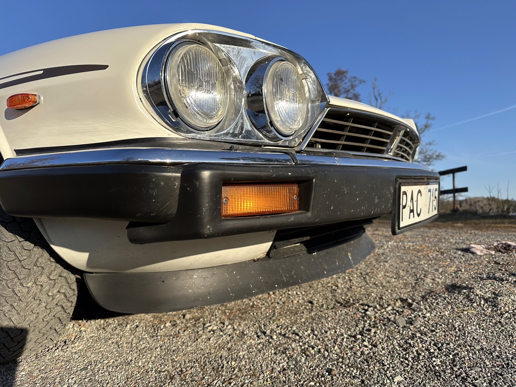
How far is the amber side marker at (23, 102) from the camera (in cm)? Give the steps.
Edges: (6, 101), (39, 101)
Physical size parallel to the image plane: about 6.8 cm
Size in pixels = 39 - 6 = 33 px
Focal length: about 360 px
Distance = focal length * physical size / size in pixels = 360 * 6.8 / 33 = 74.2 cm
